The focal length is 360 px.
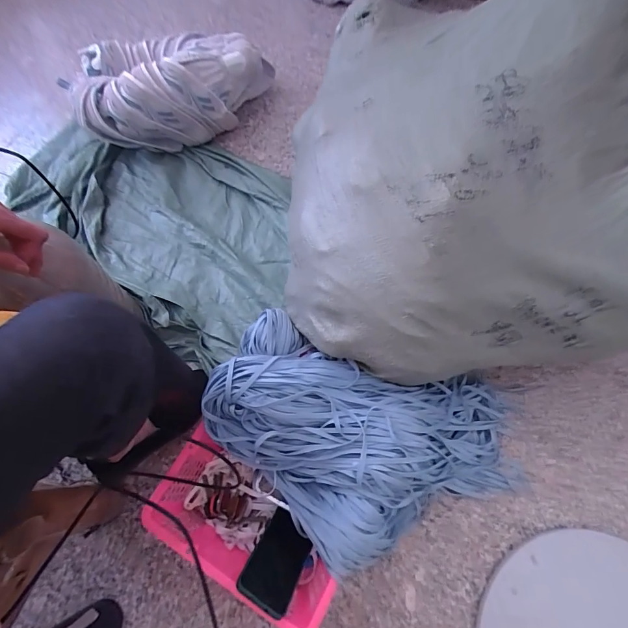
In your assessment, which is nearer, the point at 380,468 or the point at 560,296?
the point at 560,296

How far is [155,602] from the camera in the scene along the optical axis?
59.3 centimetres

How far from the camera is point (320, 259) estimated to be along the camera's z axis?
512 mm

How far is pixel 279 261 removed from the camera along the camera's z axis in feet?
2.66

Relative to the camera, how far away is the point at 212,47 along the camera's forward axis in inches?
31.68

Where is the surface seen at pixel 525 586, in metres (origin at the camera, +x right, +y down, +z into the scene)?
(0.331, 0.426, 0.571)

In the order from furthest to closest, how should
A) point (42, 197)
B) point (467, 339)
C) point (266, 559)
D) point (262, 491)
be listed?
point (42, 197) > point (266, 559) > point (262, 491) > point (467, 339)

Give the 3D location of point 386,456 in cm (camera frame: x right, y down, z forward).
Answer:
(10.6, 20.8, 53.2)

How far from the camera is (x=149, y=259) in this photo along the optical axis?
2.680ft

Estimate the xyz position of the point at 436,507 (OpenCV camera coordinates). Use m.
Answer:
(0.216, 0.340, 0.642)

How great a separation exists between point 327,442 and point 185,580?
348 millimetres

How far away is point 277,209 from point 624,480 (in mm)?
854

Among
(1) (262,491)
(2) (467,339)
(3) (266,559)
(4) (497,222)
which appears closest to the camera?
(4) (497,222)

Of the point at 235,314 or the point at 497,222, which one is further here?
the point at 235,314

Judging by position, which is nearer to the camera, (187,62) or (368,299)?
(368,299)

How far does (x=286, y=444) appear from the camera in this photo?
1.810 feet

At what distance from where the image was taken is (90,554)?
2.041ft

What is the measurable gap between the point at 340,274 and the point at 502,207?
0.21 m

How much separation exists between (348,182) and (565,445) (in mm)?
631

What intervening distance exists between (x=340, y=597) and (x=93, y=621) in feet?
1.19

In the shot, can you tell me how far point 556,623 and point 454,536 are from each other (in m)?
0.17

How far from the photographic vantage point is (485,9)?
1.683 ft

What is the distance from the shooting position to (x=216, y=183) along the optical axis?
2.851 feet
